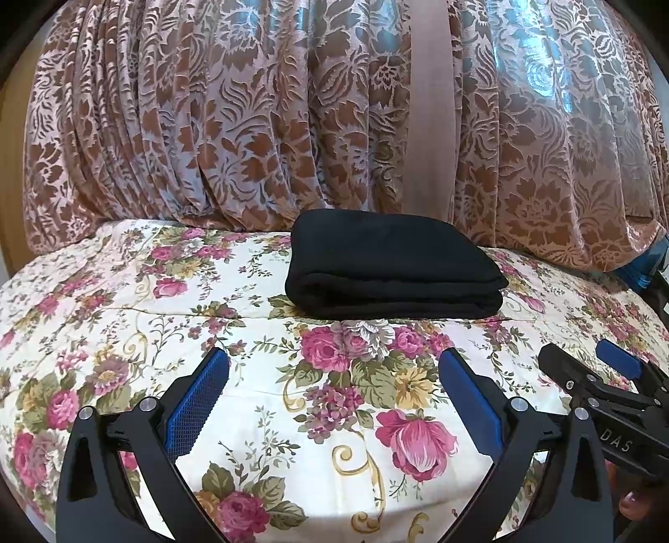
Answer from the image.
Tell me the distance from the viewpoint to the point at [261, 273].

36.7 centimeters from the camera.

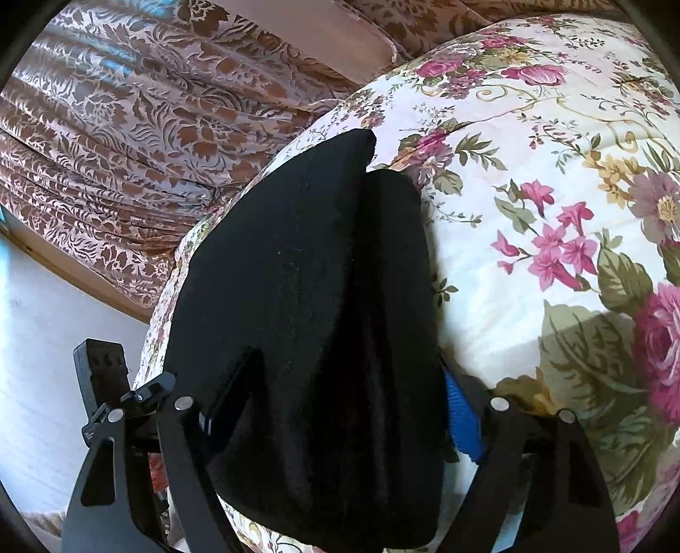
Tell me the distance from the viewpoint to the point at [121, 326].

136.0 centimeters from the camera.

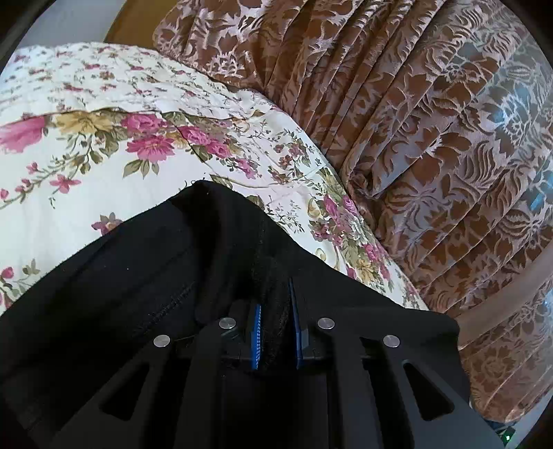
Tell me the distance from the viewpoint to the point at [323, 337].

7.3 centimeters from the camera.

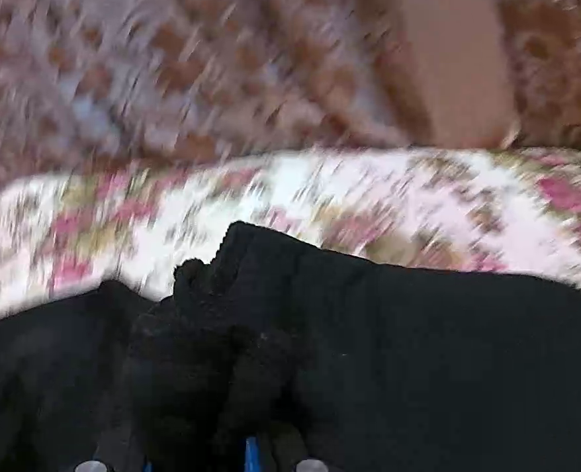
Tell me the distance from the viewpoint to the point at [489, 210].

36.2 centimeters from the camera.

